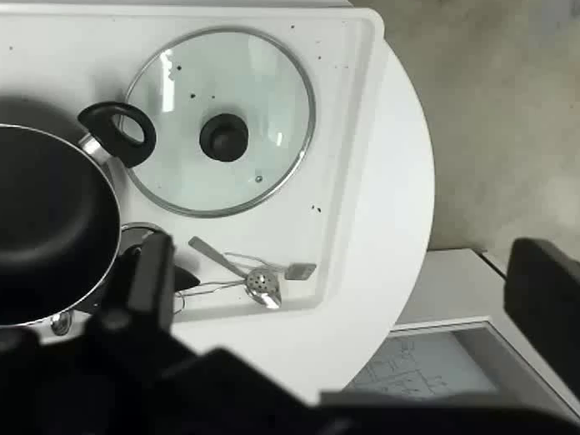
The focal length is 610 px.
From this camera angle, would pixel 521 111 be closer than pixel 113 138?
No

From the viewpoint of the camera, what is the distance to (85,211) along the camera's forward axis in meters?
0.737

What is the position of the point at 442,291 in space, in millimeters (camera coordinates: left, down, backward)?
(-430, 209, -1826)

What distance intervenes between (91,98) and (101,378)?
62.7 centimetres

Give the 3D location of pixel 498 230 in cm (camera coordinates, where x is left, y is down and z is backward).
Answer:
(-65.1, 3.8, -202.1)

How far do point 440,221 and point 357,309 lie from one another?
1030 millimetres

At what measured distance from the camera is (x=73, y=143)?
59.4 cm

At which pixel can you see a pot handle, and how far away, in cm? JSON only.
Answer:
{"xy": [118, 134], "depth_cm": 58.8}

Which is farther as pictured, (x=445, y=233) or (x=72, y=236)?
(x=445, y=233)

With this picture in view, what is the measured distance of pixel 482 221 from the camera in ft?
6.487

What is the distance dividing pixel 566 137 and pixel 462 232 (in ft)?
1.330

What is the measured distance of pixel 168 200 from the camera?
774mm

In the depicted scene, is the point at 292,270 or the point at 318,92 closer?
the point at 318,92

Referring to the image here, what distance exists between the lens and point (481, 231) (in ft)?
6.554

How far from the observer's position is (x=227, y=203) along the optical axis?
806 mm

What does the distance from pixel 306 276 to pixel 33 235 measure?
0.387 metres

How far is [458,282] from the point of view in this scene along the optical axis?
186.9cm

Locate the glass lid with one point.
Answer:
(222, 76)

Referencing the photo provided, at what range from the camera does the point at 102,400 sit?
0.112 meters
